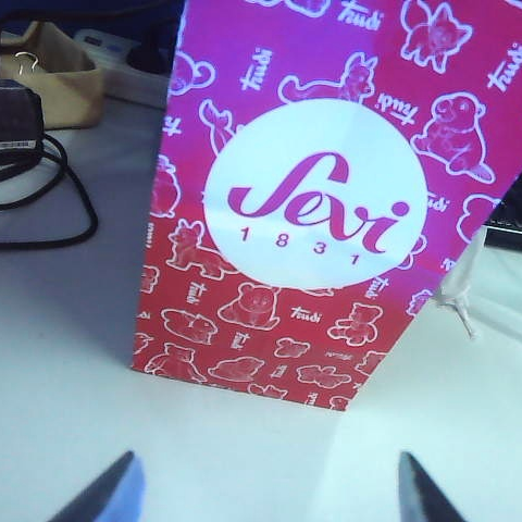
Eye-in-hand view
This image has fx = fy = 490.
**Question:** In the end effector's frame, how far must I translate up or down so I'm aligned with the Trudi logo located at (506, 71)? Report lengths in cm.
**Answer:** up 5.8

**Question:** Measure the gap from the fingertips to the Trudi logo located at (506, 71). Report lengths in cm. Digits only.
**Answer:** 12.5

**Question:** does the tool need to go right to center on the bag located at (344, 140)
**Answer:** yes

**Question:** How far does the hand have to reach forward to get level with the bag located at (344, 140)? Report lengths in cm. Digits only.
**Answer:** 9.9

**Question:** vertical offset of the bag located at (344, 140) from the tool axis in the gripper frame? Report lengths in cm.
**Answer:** up 3.5

